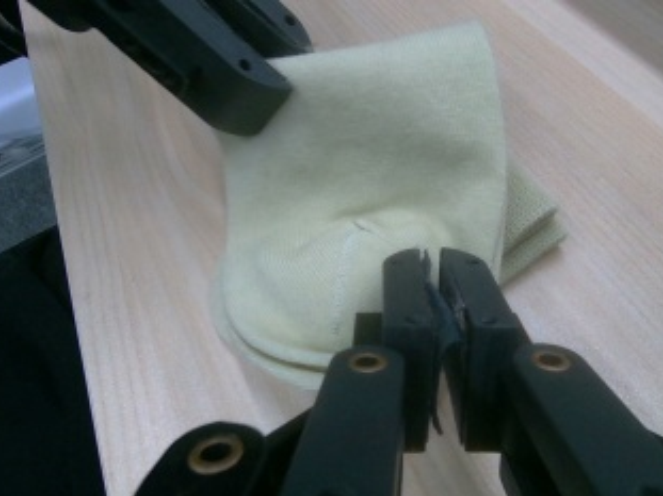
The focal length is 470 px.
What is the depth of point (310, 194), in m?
0.10
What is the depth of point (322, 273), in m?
0.10
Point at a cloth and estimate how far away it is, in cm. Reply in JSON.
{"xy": [369, 175], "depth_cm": 10.1}
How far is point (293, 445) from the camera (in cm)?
6.0
